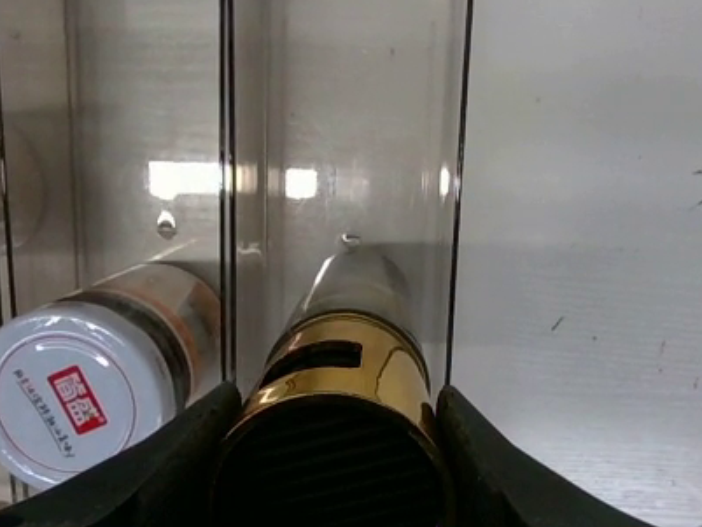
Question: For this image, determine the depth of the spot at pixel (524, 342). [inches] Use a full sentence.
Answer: Relative to the camera, the spot at pixel (524, 342) sits at a depth of 11.7 inches.

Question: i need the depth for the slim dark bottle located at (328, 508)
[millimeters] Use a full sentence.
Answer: Along the camera's viewing axis, the slim dark bottle located at (328, 508) is 116 millimeters out.

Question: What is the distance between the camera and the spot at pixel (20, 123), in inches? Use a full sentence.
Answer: In camera coordinates, the spot at pixel (20, 123) has a depth of 11.7 inches.

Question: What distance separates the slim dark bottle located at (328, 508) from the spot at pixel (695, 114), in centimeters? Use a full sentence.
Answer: Taking depth into account, the slim dark bottle located at (328, 508) and the spot at pixel (695, 114) are 24.0 centimeters apart.

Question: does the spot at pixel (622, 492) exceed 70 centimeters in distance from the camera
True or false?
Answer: False

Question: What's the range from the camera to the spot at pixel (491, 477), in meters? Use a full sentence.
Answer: Along the camera's viewing axis, the spot at pixel (491, 477) is 0.091 meters out.

